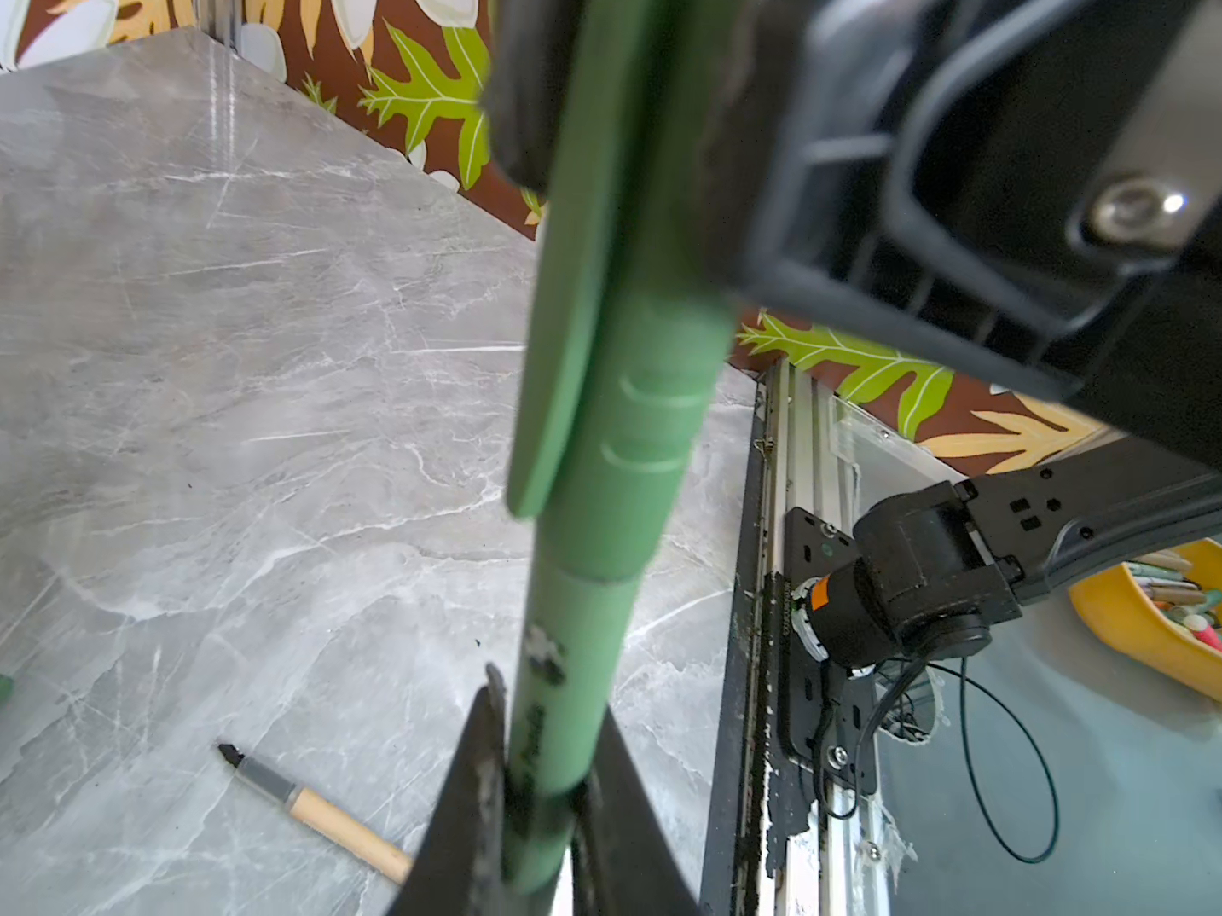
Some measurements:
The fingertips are 245 mm off the tabletop.
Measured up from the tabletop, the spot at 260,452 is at 0 mm.
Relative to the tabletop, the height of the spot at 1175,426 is 318 mm.
